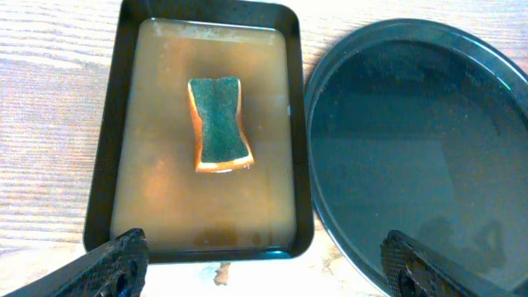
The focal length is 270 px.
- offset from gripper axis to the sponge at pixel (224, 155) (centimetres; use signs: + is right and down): [-3.8, 4.2]
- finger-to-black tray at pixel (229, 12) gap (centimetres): 28.7
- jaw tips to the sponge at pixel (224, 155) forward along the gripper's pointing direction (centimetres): 15.0
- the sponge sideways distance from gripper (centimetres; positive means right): -3.8
